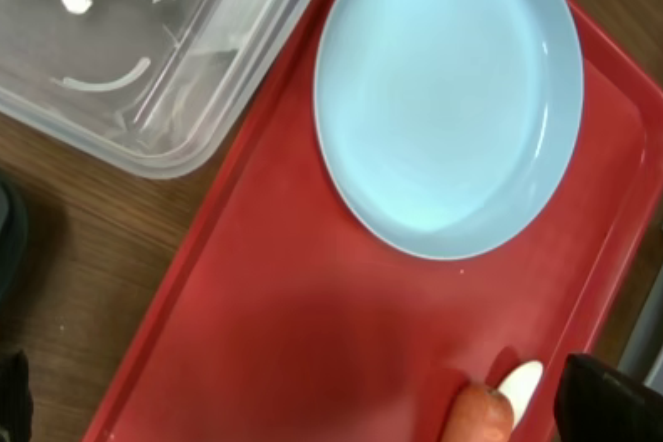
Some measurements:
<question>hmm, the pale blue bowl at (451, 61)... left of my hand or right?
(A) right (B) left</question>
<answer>A</answer>
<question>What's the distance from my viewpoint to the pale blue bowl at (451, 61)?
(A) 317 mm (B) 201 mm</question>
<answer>A</answer>
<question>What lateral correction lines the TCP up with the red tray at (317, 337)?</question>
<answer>Right 12 mm</answer>
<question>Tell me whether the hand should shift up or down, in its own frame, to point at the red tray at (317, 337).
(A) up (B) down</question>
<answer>B</answer>
